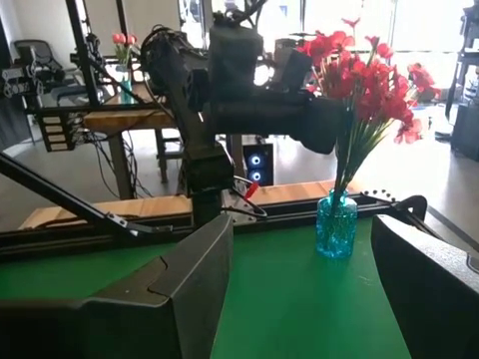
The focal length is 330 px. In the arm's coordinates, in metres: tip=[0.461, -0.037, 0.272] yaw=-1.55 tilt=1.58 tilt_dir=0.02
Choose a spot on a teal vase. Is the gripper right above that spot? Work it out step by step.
Teal vase: at (336, 224)
Where the gripper would land: below the image
Error right in the image ≈ 0.078 m
Error up in the image ≈ 0.346 m
Image right, in the arm's axes = (cos(yaw), sin(yaw)) = (cos(-1.55), sin(-1.55)) = (0.021, -1.000)
Image up, in the arm's axes = (-sin(yaw), cos(yaw)) = (1.000, 0.021)
Move = error right × image right + error up × image up = 0.078 × (0.021, -1.000) + 0.346 × (1.000, 0.021) = (0.348, -0.071) m
New position = tip + move = (0.461, -0.037) + (0.348, -0.071) = (0.809, -0.108) m
Distance to move = √(0.348² + (-0.071)²) = 0.355 m
Lined up (within 0.02 m)? 0.355 ≥ 0.02, so no
